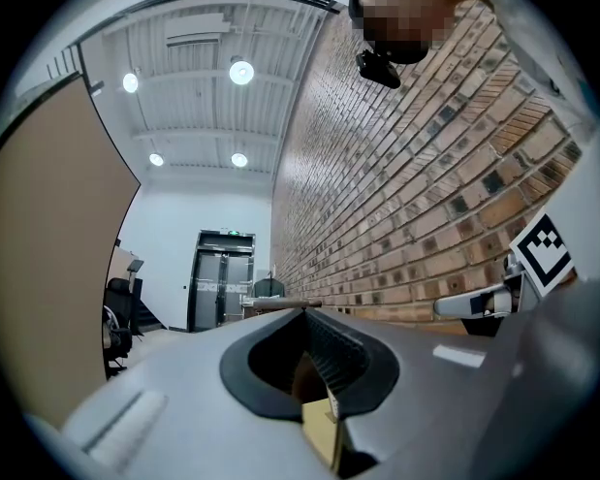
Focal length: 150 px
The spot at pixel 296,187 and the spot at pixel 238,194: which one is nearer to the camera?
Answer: spot at pixel 296,187
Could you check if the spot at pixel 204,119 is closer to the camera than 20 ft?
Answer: Yes
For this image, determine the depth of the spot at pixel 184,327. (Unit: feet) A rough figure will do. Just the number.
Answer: 10
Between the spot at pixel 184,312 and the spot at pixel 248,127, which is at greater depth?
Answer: spot at pixel 248,127
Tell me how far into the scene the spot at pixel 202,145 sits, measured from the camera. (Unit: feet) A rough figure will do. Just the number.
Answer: 13
